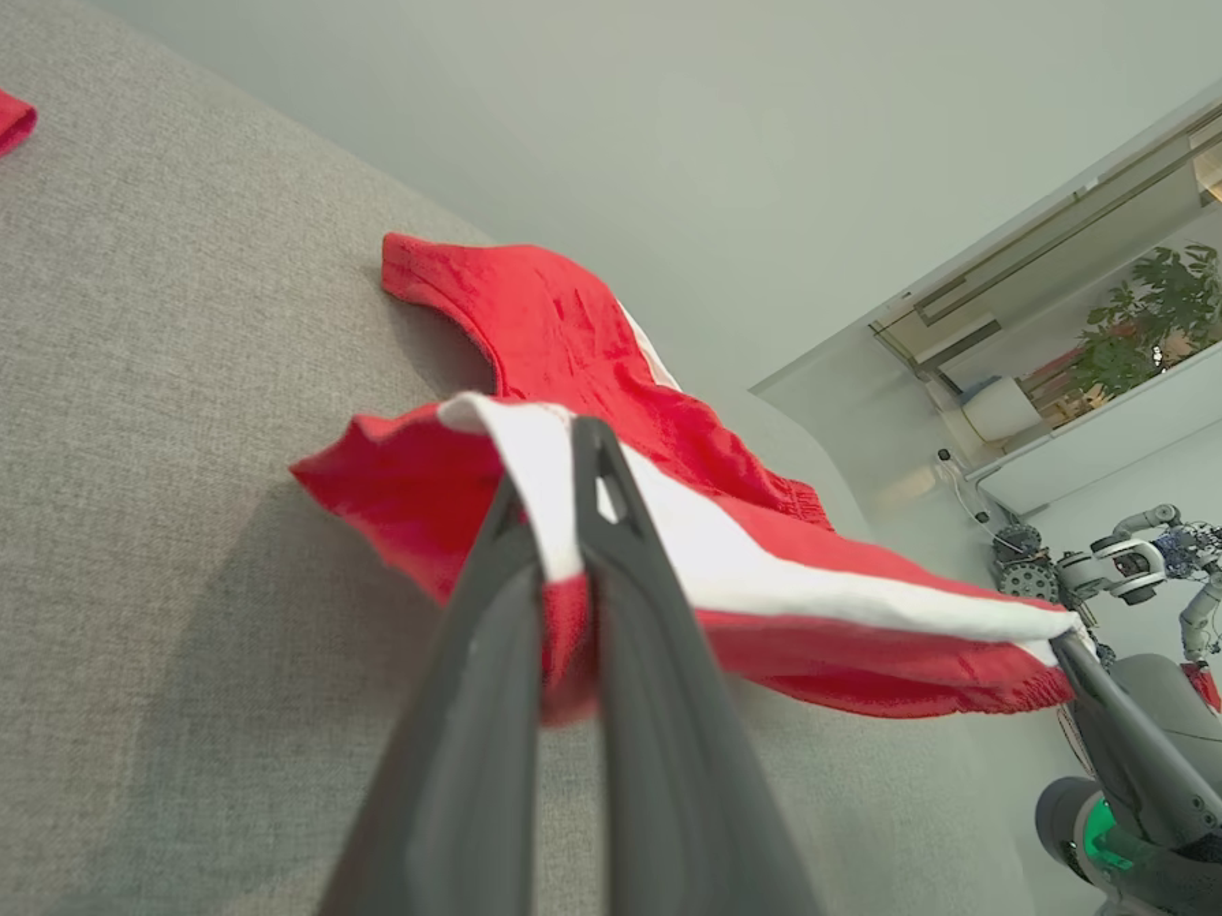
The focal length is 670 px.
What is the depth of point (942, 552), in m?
2.386
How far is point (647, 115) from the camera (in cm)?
63.5
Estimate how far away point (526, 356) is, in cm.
28.0
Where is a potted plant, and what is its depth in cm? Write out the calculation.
Position in the image: (1163, 310)
Edges: (1083, 394), (1217, 260)
Apparent size = √((1217 - 1083)² + (394 - 260)²) = 190 px
Physical size ≈ 98.9 cm
Distance = focal length × physical size / apparent size = 670 × 98.9 / 190 = 348.8 cm
